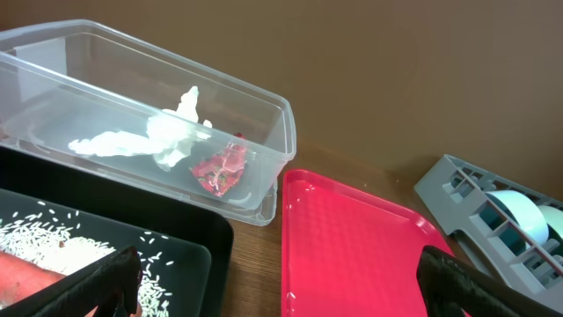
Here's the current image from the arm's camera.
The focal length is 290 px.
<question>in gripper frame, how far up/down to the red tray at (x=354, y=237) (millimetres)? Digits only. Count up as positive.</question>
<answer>-211</answer>
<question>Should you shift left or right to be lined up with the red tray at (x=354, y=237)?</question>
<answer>right</answer>
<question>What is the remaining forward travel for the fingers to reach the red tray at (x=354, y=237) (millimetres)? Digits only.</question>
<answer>251</answer>
